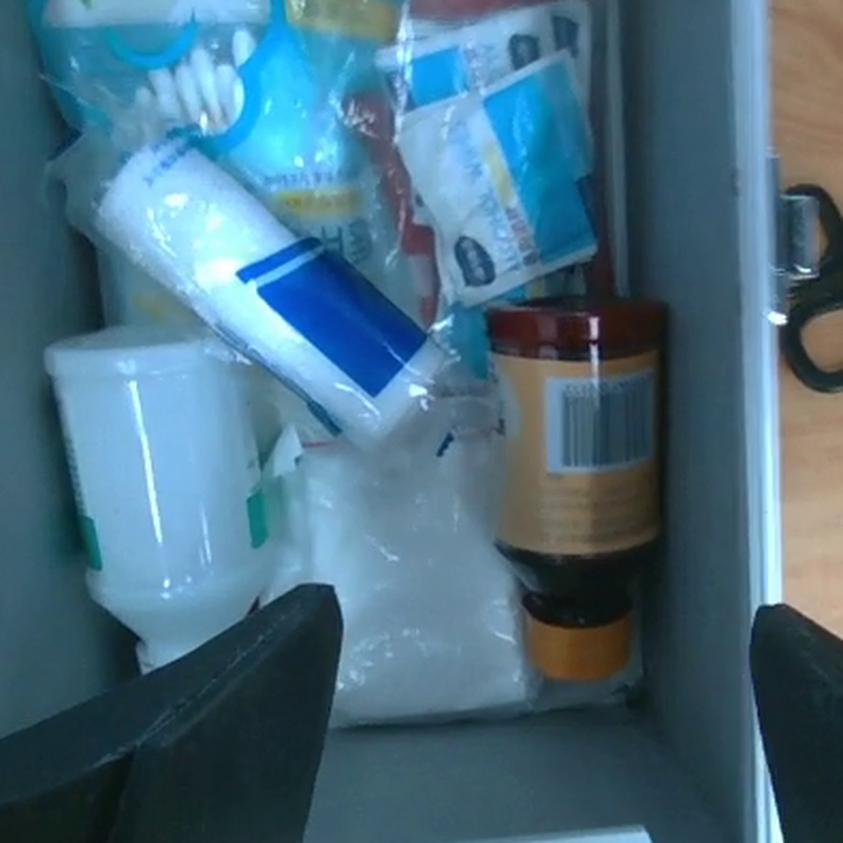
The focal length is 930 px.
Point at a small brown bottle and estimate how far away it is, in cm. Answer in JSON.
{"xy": [577, 346], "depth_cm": 21.5}
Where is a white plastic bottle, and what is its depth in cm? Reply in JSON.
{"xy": [154, 415], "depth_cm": 21.2}
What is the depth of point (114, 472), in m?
0.214
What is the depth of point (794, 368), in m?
0.281
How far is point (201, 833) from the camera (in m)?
0.095
